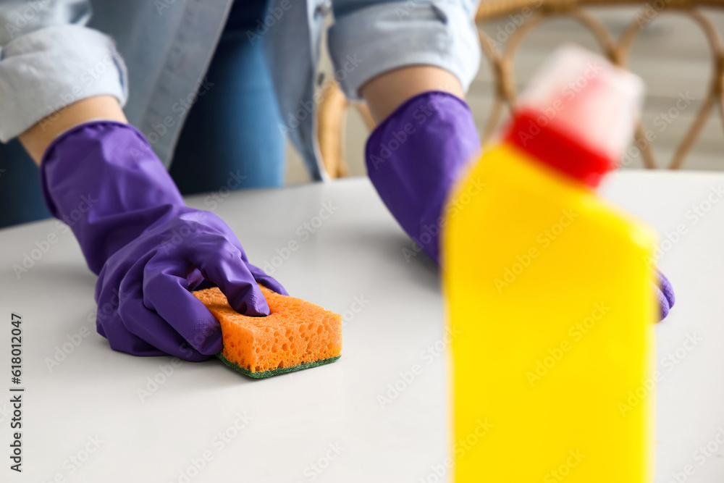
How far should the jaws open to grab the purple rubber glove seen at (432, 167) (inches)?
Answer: about 4in
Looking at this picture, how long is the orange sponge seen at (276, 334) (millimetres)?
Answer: about 89mm
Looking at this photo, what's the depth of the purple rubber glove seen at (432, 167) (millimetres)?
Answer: about 798mm
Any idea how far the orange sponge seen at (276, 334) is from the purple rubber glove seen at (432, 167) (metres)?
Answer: about 0.22m
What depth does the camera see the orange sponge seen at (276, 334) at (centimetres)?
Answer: about 63cm
